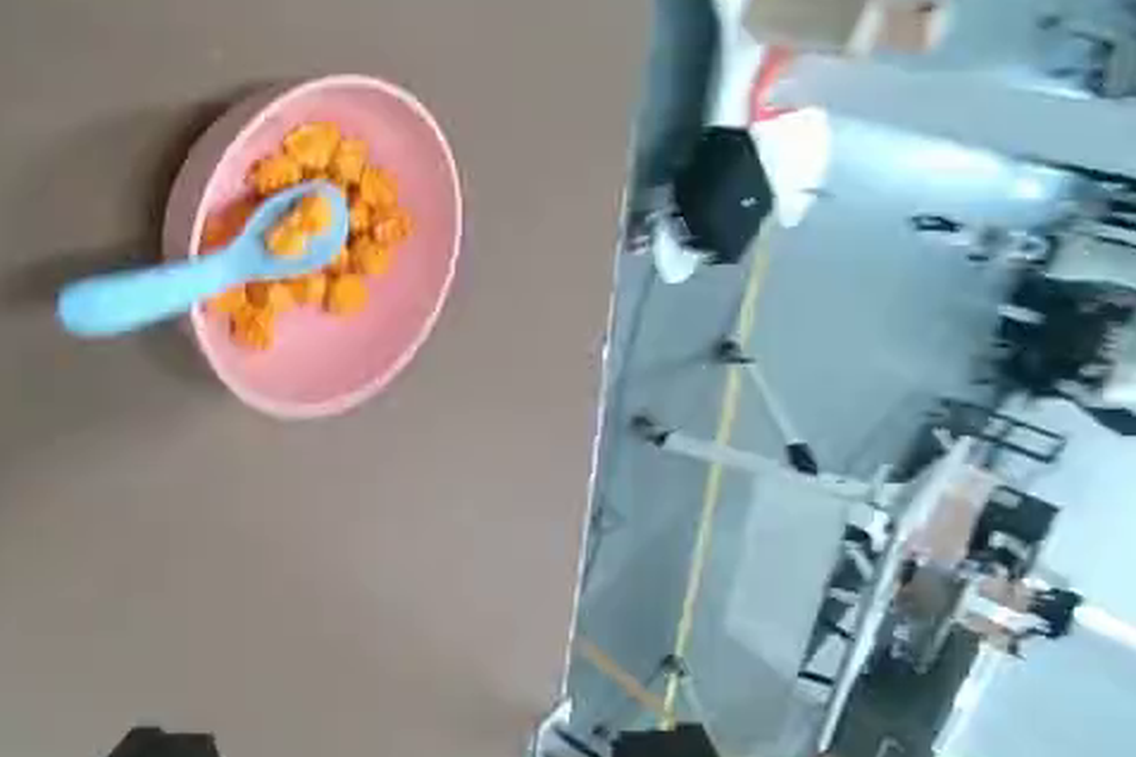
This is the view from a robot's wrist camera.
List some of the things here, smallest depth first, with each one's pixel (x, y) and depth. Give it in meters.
light blue spoon: [113, 303]; 0.276 m
orange food piece: [286, 239]; 0.361 m
orange food piece: [275, 172]; 0.364 m
orange food piece: [313, 146]; 0.370 m
orange food piece: [313, 213]; 0.371 m
orange food piece: [348, 160]; 0.383 m
orange food piece: [253, 327]; 0.386 m
orange food piece: [377, 186]; 0.396 m
orange food piece: [389, 227]; 0.403 m
orange food piece: [310, 289]; 0.403 m
pink bowl: [317, 363]; 0.406 m
orange food piece: [367, 255]; 0.409 m
orange food piece: [348, 293]; 0.412 m

